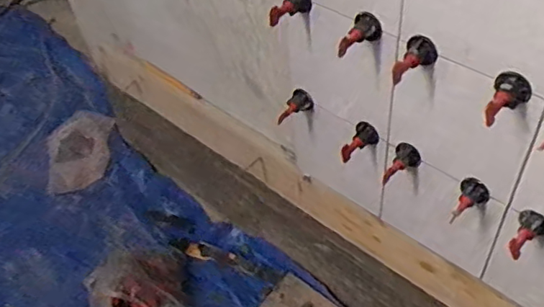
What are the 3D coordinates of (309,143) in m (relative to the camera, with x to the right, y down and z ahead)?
(0.054, -0.014, 0.798)

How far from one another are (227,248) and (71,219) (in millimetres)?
416

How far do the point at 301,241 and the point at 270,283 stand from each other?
0.511 ft

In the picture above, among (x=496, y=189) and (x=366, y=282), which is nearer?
(x=496, y=189)

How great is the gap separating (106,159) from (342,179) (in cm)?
77.2

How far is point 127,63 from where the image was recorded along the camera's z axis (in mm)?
1090

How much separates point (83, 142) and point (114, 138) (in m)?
0.073

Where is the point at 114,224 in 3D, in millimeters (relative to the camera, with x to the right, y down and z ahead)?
(-367, 165, 1307)

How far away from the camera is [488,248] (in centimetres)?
65.3

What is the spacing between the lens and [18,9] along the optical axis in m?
1.903

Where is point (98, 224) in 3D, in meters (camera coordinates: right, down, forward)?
(-0.410, 0.168, 1.332)

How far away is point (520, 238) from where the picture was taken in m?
0.562

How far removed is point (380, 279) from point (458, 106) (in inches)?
17.76

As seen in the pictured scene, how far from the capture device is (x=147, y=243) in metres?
1.309

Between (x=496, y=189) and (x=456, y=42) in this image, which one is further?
(x=496, y=189)

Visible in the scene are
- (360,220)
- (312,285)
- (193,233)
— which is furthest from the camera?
(193,233)

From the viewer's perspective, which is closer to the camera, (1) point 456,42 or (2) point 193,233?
(1) point 456,42

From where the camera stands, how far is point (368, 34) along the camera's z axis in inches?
22.05

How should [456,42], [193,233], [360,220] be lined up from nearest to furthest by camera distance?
[456,42] < [360,220] < [193,233]

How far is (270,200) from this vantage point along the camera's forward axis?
1.050 metres

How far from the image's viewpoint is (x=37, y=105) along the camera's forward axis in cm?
160.3

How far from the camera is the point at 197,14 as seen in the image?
0.875m

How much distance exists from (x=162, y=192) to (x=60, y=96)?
465mm
